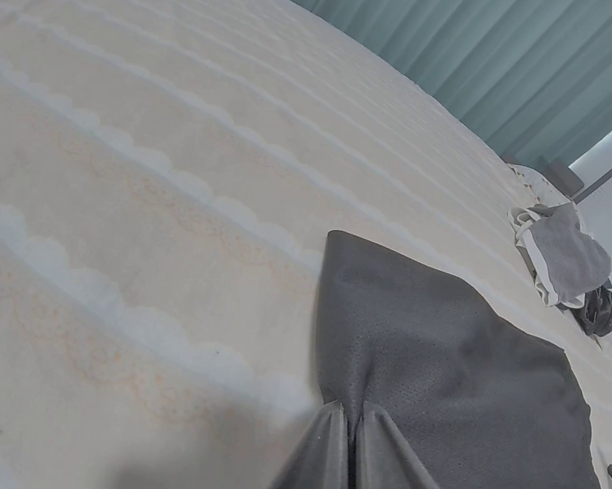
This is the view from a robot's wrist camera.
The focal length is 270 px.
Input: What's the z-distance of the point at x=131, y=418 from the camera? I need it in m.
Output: about 0.075 m
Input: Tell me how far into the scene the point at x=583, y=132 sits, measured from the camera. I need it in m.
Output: about 1.073 m
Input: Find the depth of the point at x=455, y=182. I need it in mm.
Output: about 392 mm
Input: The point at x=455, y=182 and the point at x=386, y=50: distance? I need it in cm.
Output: about 126.0 cm
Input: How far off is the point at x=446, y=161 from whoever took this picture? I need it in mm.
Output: about 440 mm
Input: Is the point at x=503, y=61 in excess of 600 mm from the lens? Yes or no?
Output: yes
